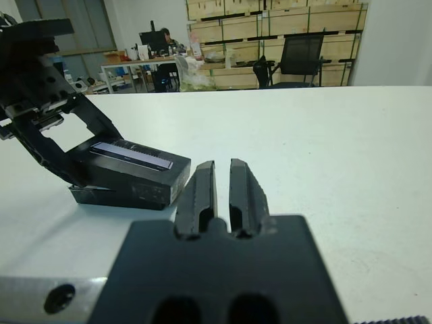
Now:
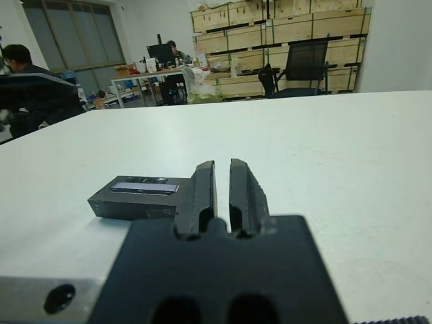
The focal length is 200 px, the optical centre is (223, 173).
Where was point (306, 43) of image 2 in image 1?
[302, 37]
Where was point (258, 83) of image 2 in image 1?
[253, 75]
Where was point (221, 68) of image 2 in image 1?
[216, 58]
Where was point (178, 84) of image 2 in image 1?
[171, 74]
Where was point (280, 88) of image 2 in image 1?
[274, 82]
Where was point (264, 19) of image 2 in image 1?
[261, 10]
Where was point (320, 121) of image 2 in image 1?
[313, 113]
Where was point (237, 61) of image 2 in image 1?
[231, 51]
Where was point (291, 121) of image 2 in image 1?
[284, 112]
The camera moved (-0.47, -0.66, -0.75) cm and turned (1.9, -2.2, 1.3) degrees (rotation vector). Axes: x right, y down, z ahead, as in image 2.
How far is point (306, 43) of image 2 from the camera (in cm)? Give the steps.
Match in image 1: (302, 37)
Lens distortion: small
Without the rotation = (302, 37) rotated by (-1.9, 2.2, -1.3) degrees = (306, 43)
Disparity in x = 306 - 306 = 0 px, too small to triangulate
Depth ~ 211.7 cm
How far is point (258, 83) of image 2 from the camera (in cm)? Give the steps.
Match in image 1: (253, 75)
Lens distortion: small
Without the rotation = (253, 75) rotated by (-1.9, 2.2, -1.3) degrees = (258, 82)
Disparity in y = 82 - 83 = -1 px, too small to triangulate
Depth ~ 256.0 cm
